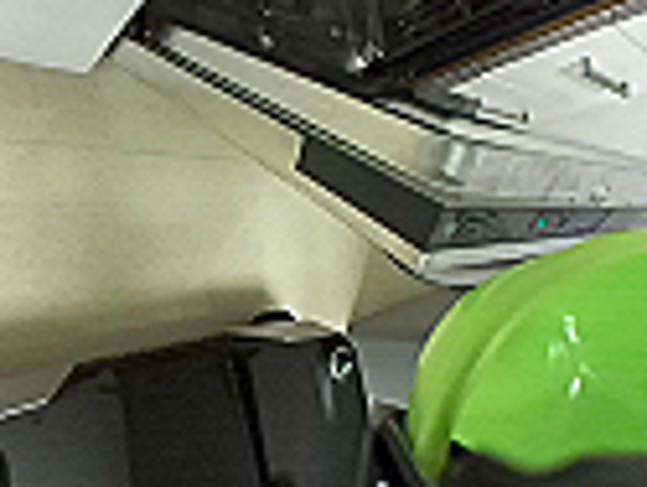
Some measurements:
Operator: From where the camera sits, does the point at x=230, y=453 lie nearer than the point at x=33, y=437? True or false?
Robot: false
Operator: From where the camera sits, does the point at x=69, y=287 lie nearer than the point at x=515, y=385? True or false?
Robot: false
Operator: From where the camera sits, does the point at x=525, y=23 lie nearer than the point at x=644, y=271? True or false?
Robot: false
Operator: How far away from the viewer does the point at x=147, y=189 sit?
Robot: about 925 mm
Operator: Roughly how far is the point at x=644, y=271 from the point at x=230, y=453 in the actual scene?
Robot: about 678 mm
